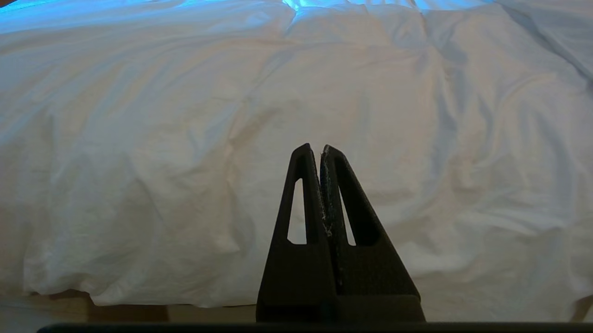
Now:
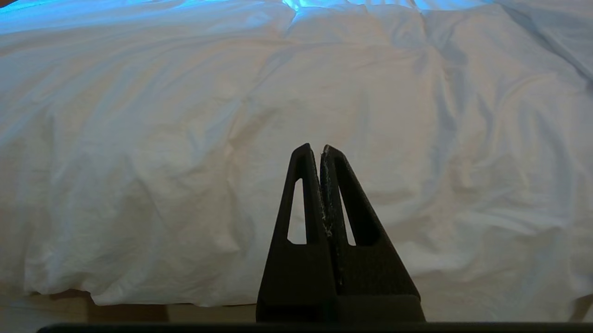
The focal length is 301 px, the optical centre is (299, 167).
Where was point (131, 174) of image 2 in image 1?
[131, 174]
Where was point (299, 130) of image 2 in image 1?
[299, 130]
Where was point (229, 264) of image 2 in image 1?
[228, 265]
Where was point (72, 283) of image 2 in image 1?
[71, 283]
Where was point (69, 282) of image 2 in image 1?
[68, 283]
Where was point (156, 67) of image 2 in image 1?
[156, 67]
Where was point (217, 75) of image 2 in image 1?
[217, 75]
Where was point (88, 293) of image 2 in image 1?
[87, 293]
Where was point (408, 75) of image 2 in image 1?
[409, 75]
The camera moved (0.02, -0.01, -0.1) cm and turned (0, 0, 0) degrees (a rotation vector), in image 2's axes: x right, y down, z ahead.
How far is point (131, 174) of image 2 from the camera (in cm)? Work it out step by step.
Match in image 1: (131, 174)
Lens distortion: small
With the camera's turn undone = (131, 174) rotated by (0, 0, 0) degrees = (131, 174)
Disparity in x = 131 - 131 = 0 px, too small to triangulate
Estimated depth ≈ 41.7 cm
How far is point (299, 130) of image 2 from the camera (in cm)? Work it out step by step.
Match in image 1: (299, 130)
Lens distortion: small
With the camera's turn undone = (299, 130) rotated by (0, 0, 0) degrees = (299, 130)
Disparity in x = 299 - 299 = 0 px, too small to triangulate
Estimated depth ≈ 42.8 cm
